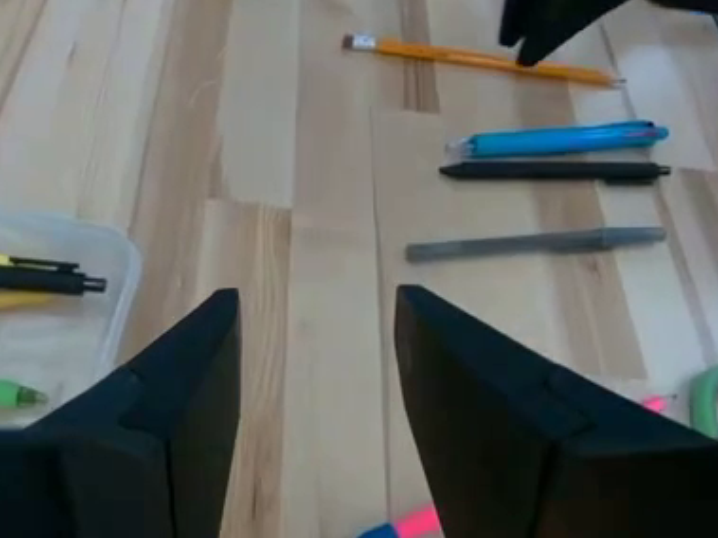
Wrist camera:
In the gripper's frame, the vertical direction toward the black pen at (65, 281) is down.
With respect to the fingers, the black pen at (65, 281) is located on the left.
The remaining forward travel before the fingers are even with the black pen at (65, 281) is 13.9 centimetres.
